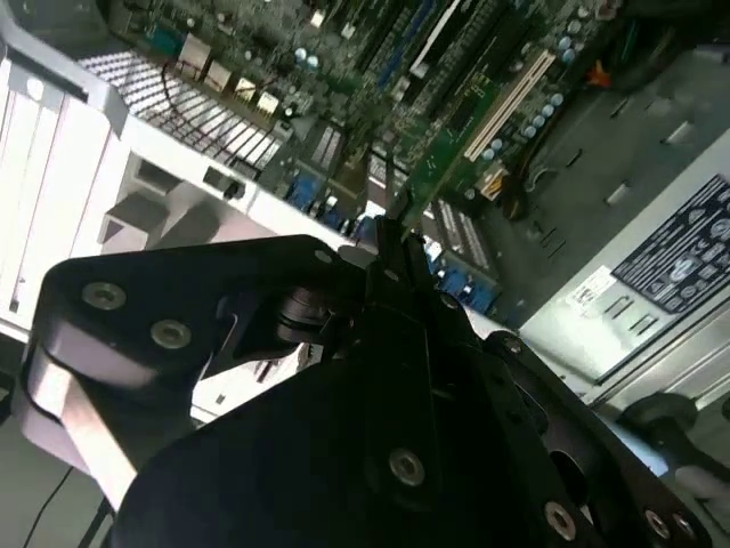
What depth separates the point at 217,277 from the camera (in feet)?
0.300

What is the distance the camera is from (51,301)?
69 mm

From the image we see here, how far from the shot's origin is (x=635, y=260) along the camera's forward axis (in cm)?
22.7

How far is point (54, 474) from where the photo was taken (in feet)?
5.014

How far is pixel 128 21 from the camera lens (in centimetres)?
29.2

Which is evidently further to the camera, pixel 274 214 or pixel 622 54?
pixel 622 54

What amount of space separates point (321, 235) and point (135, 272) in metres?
0.143

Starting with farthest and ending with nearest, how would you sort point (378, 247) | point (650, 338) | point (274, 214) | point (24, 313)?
point (24, 313) > point (650, 338) > point (274, 214) > point (378, 247)

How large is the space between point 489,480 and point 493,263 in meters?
0.247

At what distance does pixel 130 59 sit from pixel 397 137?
0.608 feet

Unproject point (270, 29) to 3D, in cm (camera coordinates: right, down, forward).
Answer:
(-6.4, -16.7, 31.1)

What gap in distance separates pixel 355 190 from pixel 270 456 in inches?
8.27

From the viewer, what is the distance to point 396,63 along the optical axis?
0.318 metres

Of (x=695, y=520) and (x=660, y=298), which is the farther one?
(x=660, y=298)

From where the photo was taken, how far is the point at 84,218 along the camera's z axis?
0.416 m

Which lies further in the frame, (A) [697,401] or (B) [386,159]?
(B) [386,159]

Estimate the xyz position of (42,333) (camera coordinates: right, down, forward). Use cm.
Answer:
(-5.1, 1.0, 7.0)

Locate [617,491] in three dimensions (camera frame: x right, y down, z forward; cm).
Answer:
(5.0, 4.3, 8.7)

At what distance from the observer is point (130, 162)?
378mm

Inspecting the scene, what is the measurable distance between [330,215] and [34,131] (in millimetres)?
296

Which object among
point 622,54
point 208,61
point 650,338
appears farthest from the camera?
point 208,61

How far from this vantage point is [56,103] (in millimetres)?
212

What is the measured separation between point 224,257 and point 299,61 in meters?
0.260
